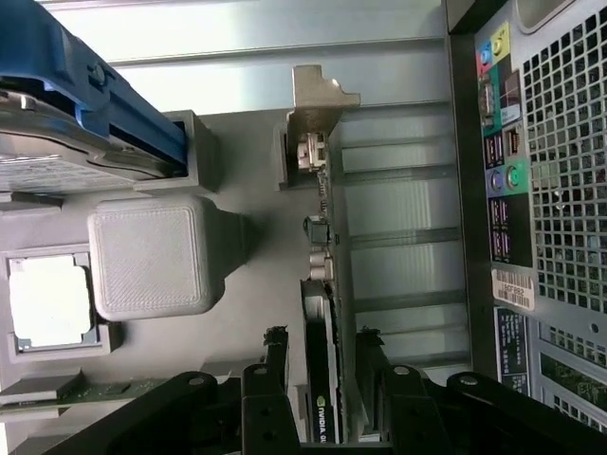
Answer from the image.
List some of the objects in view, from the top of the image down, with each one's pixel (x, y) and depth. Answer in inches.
- green circuit board: [592, 391], 6.6 in
- green circuit board: [85, 392], 8.3 in

